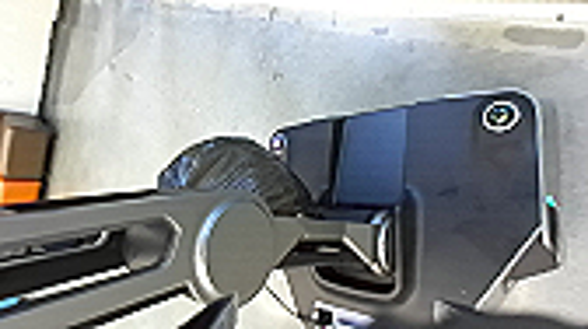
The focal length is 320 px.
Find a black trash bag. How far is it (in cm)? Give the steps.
Pixel: (229, 162)
Edge pixels: (177, 157), (304, 185)
Size in pixels = √((304 − 177)² + (185 − 157)²) = 130 px
True size ≈ 24.5 cm
Depth = focal length × true size ÷ size in pixels = 320 × 24.5 ÷ 130 = 60.3 cm
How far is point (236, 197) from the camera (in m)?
0.33
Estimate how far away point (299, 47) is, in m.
1.19
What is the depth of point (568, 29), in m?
0.68
